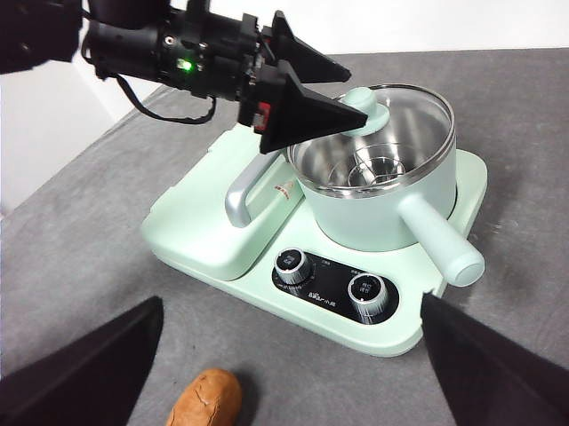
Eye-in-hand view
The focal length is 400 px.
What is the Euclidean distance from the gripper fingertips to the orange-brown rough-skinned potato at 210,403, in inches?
My estimate: 11.0 inches.

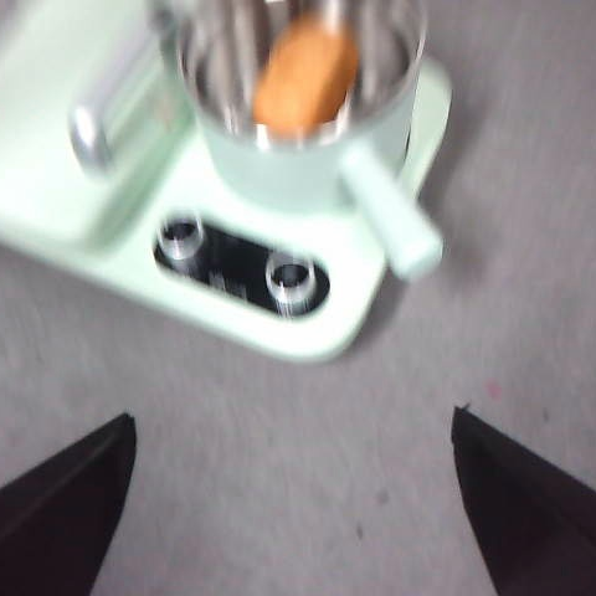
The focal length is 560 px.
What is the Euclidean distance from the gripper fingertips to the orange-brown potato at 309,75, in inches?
My estimate: 11.2 inches.

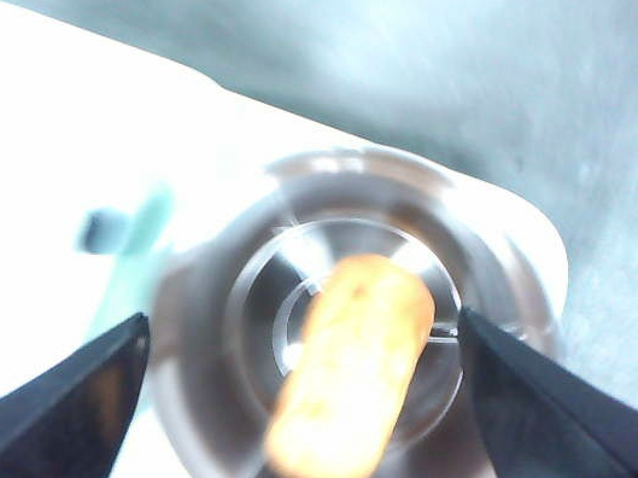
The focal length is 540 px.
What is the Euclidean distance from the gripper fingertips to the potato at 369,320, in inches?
My estimate: 2.7 inches.

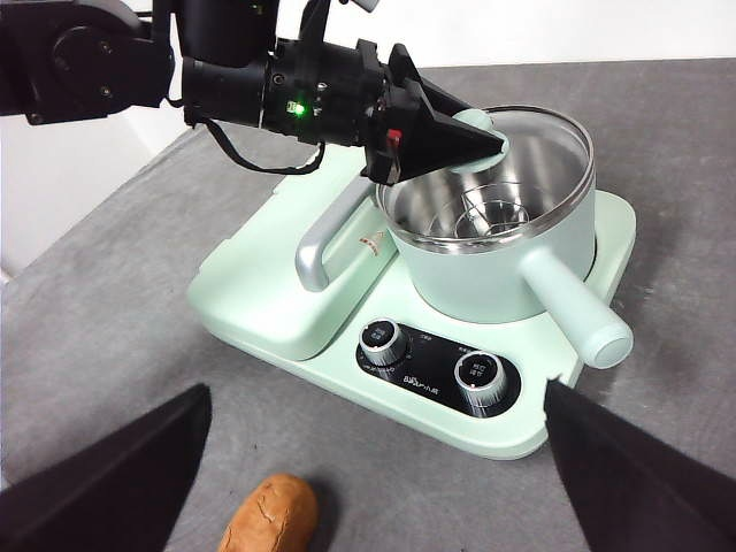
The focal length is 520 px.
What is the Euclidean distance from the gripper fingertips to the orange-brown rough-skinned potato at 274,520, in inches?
My estimate: 11.0 inches.

